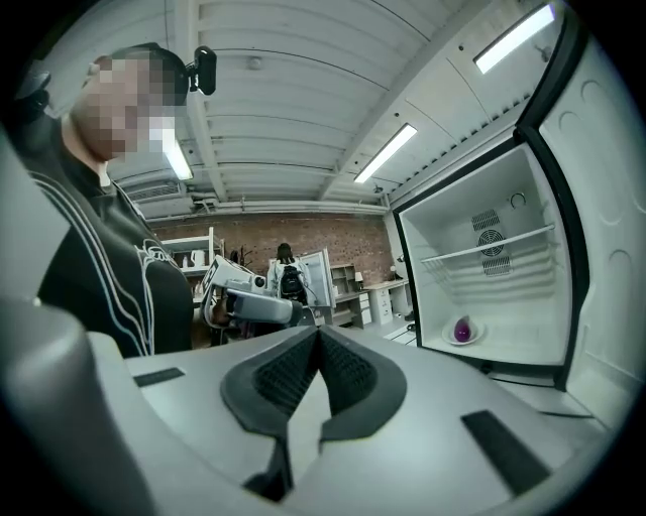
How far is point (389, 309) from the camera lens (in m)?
2.822

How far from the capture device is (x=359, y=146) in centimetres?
185.9

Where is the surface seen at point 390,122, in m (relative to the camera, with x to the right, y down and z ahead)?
(0.932, -1.827, 1.604)

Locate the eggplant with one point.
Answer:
(464,329)

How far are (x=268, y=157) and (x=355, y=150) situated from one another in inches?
51.66

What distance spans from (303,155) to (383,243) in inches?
111.35

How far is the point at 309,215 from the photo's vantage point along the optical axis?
339.5cm

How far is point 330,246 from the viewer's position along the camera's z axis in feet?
11.120

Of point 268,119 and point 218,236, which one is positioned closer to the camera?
point 268,119

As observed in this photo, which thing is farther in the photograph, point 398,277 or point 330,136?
point 398,277

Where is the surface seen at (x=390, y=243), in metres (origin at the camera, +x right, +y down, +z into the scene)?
(1.835, -0.317, 3.928)

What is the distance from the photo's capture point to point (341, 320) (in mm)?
2976

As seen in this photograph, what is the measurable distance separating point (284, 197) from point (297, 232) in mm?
830

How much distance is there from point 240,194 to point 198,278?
5.912ft

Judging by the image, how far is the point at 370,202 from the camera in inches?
152.45

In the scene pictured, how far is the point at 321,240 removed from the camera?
335.6 cm

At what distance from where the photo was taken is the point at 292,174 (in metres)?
2.553
